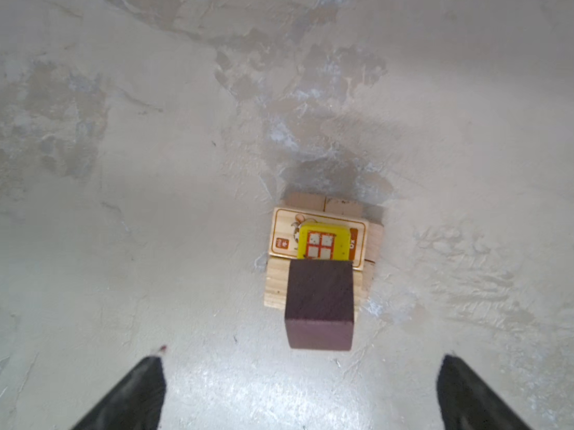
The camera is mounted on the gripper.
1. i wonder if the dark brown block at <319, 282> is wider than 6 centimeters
nope
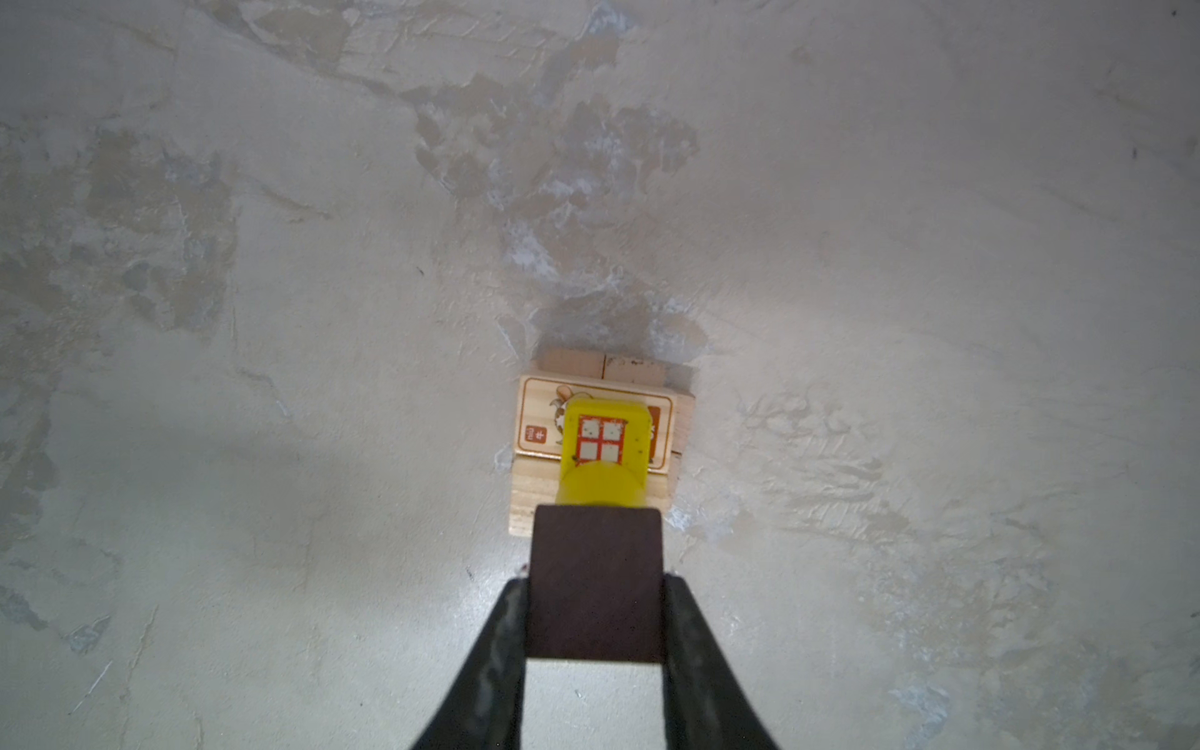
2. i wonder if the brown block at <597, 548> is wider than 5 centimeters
nope
